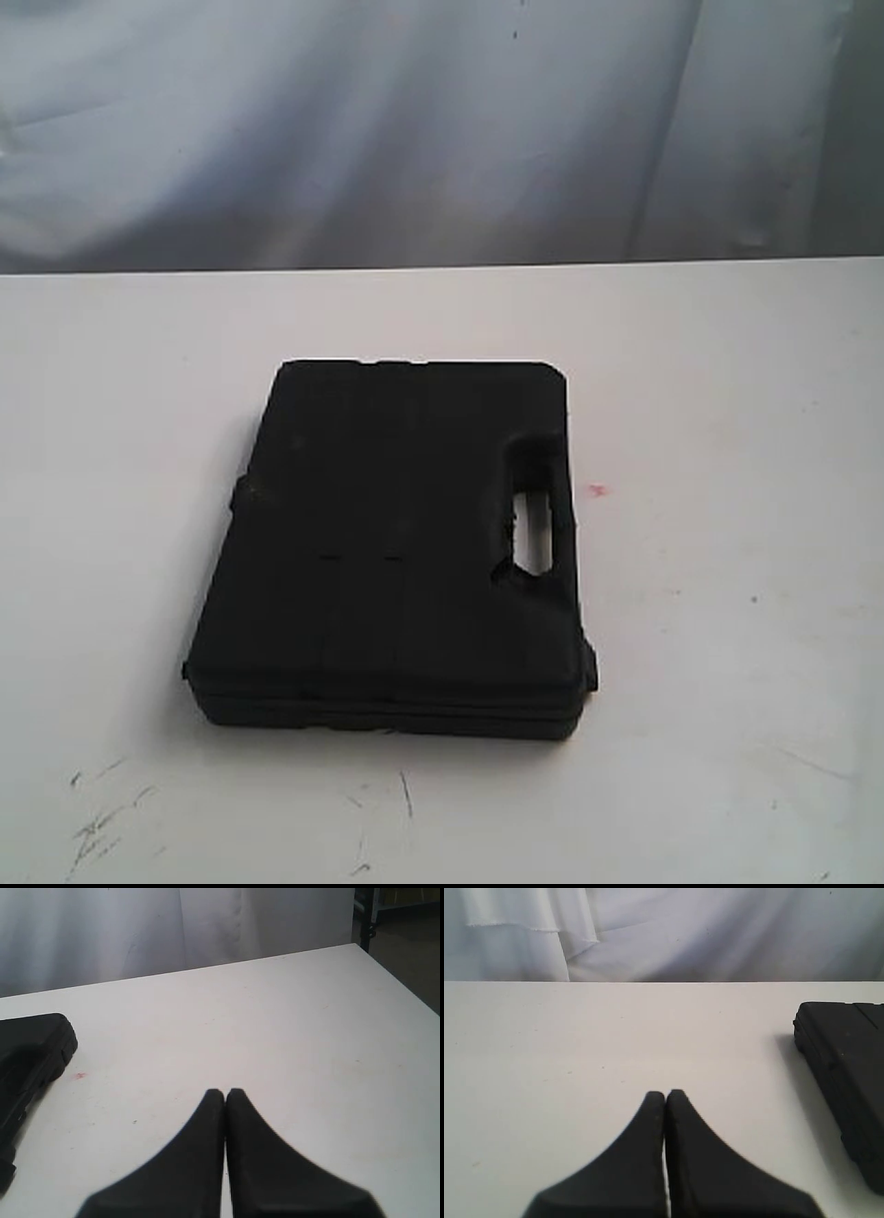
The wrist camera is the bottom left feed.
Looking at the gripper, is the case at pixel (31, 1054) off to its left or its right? Left.
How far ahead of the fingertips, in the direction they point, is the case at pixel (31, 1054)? Roughly 28.4 centimetres.
